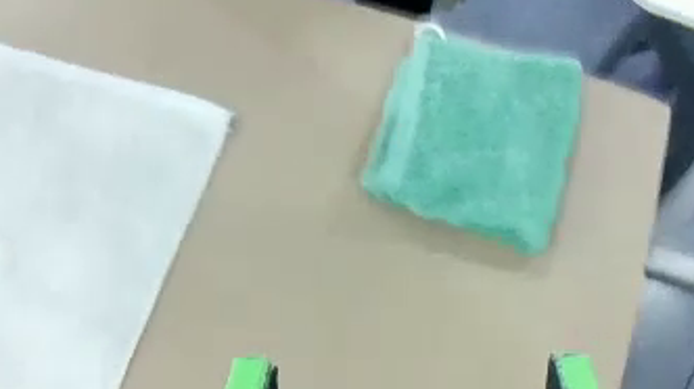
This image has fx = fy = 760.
Q: Which side edge of the frame is the white towel at (15, 233) closest to: right or left?
A: left
Q: If this picture were projected onto a screen, which side would the white towel at (15, 233) be on for the audience in front: right or left?
A: left
